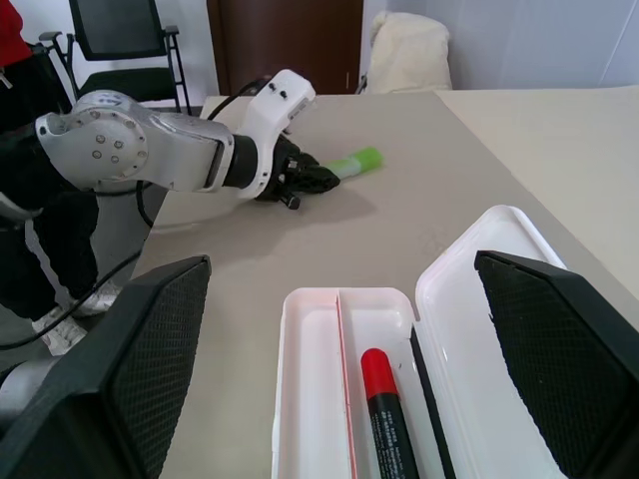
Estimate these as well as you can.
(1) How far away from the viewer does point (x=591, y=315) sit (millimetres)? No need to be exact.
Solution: 66 millimeters
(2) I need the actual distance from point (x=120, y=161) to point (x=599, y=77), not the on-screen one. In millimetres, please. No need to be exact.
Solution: 907 millimeters
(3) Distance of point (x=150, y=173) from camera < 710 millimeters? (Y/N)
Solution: Y
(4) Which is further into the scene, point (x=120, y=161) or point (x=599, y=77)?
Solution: point (x=599, y=77)
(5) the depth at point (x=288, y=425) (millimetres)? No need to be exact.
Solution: 217 millimeters
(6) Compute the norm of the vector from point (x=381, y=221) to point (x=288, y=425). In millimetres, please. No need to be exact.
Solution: 208 millimeters
